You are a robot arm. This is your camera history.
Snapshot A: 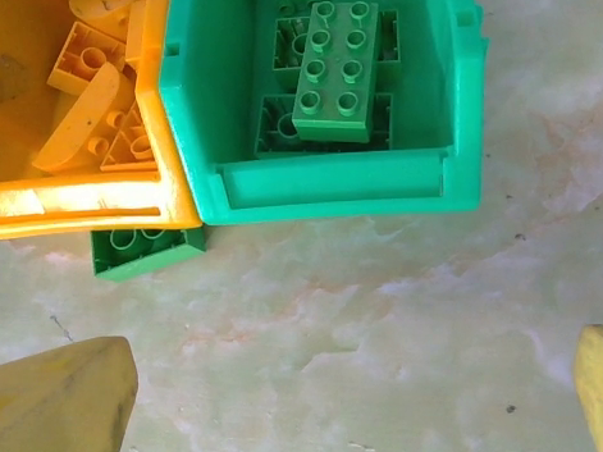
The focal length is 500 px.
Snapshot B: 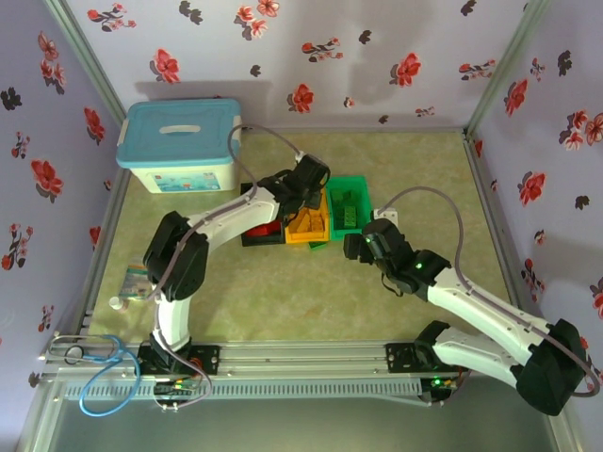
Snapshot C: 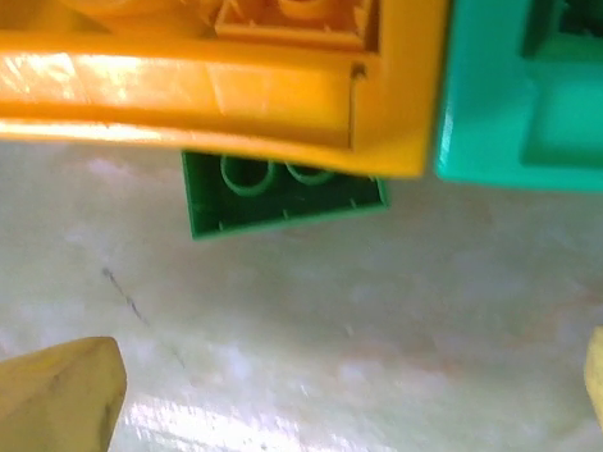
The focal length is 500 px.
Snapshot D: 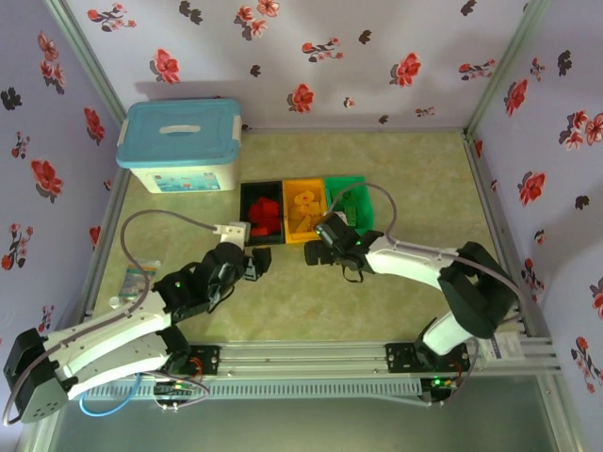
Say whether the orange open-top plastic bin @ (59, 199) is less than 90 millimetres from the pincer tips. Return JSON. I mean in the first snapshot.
{"answer": false}

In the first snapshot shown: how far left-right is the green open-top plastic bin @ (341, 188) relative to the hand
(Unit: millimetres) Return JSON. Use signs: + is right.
{"right_mm": -3}

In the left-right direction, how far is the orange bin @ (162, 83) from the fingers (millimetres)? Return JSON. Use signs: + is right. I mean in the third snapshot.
{"right_mm": -38}

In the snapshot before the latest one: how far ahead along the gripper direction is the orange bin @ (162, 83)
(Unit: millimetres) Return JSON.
{"answer_mm": 28}

